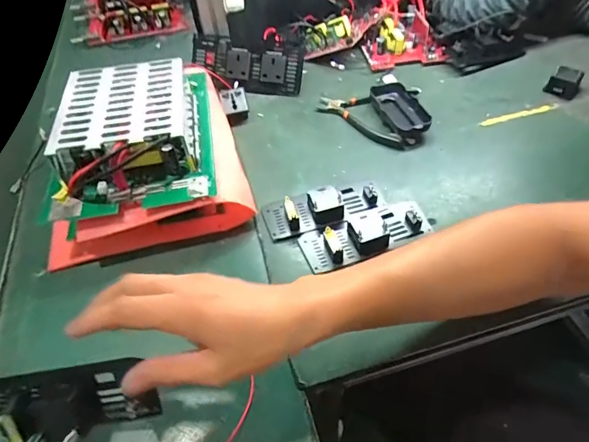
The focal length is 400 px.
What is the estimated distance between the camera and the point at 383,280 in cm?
28.9

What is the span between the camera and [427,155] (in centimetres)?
53.3

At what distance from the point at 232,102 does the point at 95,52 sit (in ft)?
1.207

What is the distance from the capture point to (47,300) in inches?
16.20

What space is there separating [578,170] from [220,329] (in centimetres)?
50.1

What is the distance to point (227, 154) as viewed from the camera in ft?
1.583

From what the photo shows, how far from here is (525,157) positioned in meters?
0.528

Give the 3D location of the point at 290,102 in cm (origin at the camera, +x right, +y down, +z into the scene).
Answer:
(-0.6, -18.3, 61.6)

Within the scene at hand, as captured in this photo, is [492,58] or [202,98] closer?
[202,98]

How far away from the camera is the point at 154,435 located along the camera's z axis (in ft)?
1.084

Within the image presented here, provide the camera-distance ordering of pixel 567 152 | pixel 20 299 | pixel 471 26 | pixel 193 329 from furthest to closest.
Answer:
pixel 471 26
pixel 567 152
pixel 20 299
pixel 193 329

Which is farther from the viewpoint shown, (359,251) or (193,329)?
(359,251)

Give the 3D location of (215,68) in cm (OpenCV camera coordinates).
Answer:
(-13.1, -25.1, 65.8)

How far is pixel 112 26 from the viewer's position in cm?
77.4

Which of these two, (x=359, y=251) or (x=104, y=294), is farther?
(x=359, y=251)

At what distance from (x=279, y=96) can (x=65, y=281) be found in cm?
39.7

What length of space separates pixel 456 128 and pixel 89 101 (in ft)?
1.548

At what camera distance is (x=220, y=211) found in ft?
1.576

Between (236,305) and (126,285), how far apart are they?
0.250 ft

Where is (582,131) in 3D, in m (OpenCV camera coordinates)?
(0.390, -0.122, 0.541)

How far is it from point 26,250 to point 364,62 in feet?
1.851

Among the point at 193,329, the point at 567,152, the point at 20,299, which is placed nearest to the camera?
the point at 193,329

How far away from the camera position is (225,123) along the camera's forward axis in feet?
1.737
